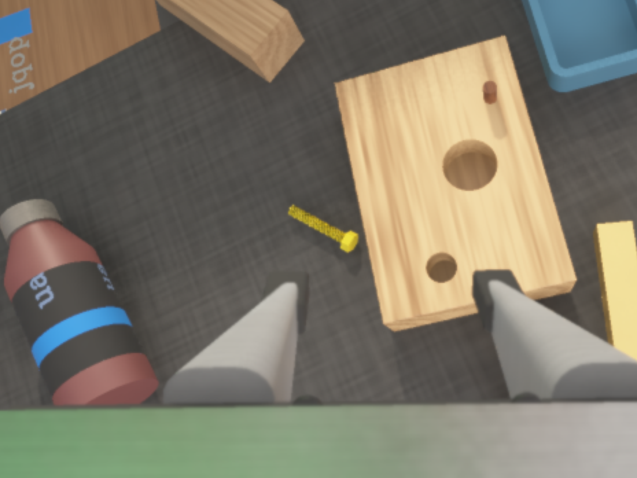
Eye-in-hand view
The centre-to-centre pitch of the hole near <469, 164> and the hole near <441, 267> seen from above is 5.2 cm.
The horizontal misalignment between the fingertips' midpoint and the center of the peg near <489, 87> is 12.1 cm.
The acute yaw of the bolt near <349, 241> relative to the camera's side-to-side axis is 32°.
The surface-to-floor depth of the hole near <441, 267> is 1.8 cm.
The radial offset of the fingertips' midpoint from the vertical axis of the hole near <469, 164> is 8.5 cm.
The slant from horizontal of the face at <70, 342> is 13°.
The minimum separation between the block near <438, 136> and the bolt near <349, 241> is 0.8 cm.
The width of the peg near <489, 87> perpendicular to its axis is 0.7 cm.
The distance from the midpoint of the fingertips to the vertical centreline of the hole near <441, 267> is 3.4 cm.
